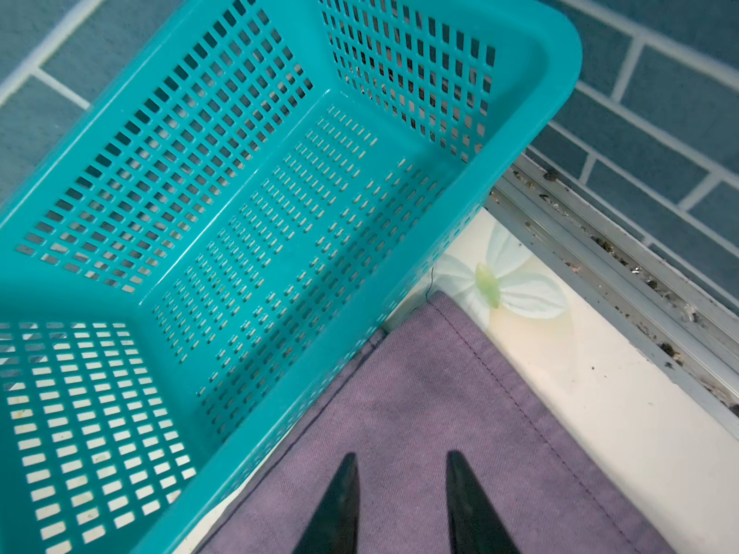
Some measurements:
Pixel (632,179) is farther from the camera than pixel (641,65) by 50 mm.
Pixel (573,172) appears at a camera distance of 239 mm.
From the lens, pixel (301,504) is about 217 mm away.
The depth at pixel (684,303) is 208 mm.
